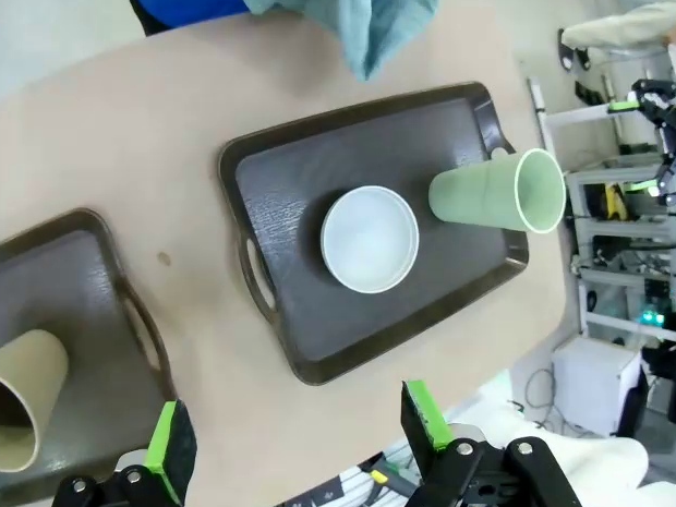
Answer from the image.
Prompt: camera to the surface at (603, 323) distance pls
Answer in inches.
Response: It's roughly 77.5 in from the lens.

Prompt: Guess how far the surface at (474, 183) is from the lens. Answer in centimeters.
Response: That's 41.1 cm.

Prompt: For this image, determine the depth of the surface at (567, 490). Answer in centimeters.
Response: Roughly 7.1 cm.

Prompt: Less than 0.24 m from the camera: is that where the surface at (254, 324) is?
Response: no

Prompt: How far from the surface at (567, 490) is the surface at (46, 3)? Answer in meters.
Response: ~1.580 m

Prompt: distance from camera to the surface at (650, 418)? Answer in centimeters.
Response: 243.2 cm, roughly.

